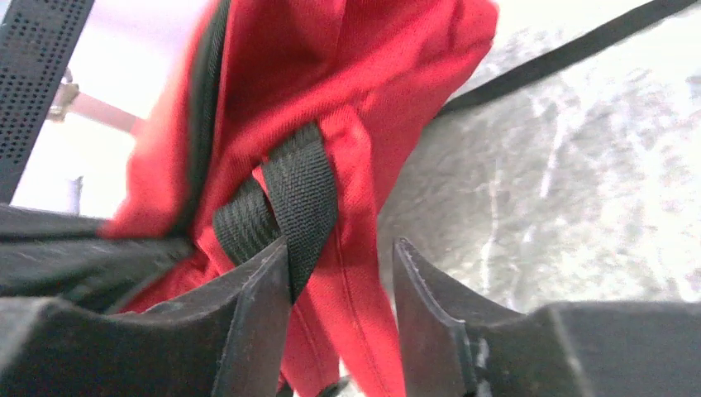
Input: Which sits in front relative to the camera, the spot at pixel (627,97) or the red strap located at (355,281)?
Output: the red strap located at (355,281)
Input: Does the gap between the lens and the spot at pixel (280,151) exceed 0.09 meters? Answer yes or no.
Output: yes
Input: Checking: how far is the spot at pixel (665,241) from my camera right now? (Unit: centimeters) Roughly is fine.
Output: ~28 centimeters
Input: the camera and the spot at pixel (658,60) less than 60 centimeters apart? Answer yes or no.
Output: yes
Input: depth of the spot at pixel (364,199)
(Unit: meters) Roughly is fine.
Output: ~0.14 meters
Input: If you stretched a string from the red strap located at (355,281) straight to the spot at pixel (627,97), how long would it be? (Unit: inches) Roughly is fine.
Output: ~12 inches
